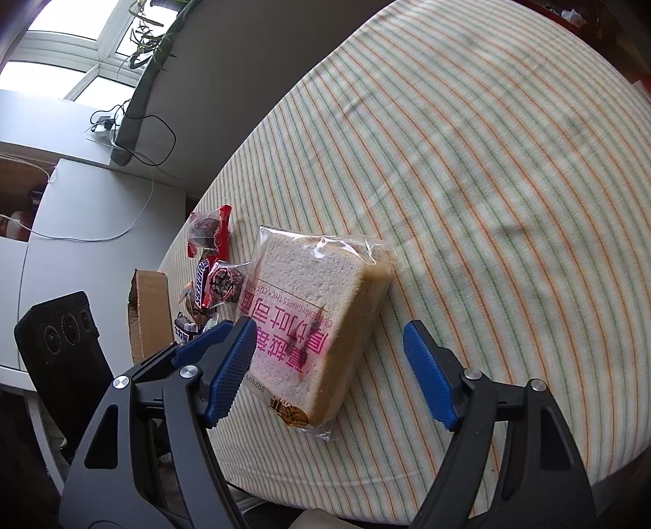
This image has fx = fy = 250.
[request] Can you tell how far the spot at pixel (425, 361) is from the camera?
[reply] Roughly 3.2 inches.
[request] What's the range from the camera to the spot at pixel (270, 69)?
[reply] That's 19.0 inches.
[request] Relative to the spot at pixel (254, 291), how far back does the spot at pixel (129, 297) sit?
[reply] The gap is 11.0 inches.
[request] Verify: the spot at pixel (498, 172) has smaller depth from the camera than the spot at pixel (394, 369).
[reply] Yes
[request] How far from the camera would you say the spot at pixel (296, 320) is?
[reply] 5.1 inches from the camera.
